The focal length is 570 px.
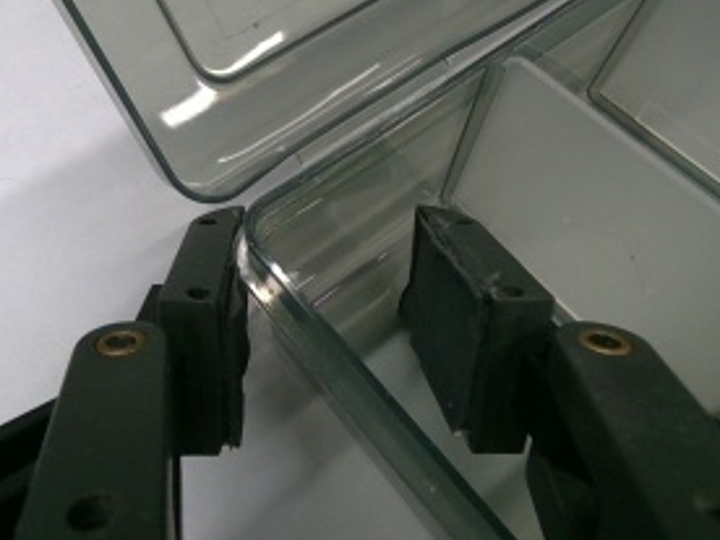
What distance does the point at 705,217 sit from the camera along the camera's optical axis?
0.078 meters

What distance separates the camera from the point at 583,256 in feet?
0.329

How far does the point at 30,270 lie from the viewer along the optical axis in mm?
114

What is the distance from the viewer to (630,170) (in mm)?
83

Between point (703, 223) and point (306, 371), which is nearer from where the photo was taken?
point (703, 223)

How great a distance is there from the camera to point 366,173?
0.302 ft

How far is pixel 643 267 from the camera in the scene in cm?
9.1

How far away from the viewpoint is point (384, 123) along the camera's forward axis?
0.084 meters

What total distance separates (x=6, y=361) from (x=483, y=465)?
9.2 cm

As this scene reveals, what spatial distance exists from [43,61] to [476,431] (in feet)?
0.464

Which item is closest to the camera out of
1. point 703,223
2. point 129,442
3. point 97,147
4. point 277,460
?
point 129,442

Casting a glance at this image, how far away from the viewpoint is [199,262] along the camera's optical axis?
71 millimetres

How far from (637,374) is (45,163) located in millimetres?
127

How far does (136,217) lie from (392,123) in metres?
0.066

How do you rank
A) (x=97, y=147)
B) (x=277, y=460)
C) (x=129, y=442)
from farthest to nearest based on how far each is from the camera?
(x=97, y=147)
(x=277, y=460)
(x=129, y=442)

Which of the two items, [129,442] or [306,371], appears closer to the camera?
[129,442]

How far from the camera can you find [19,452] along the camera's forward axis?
57mm

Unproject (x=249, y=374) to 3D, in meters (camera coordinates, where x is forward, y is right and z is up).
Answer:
(0.108, -0.022, -0.020)

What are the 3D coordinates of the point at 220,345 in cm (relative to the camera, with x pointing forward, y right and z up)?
(6.9, -1.7, -0.9)

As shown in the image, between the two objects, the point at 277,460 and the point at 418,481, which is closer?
the point at 418,481

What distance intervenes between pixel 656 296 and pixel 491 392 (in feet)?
0.126

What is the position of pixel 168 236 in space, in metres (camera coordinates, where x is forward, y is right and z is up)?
(0.120, -0.042, 0.007)
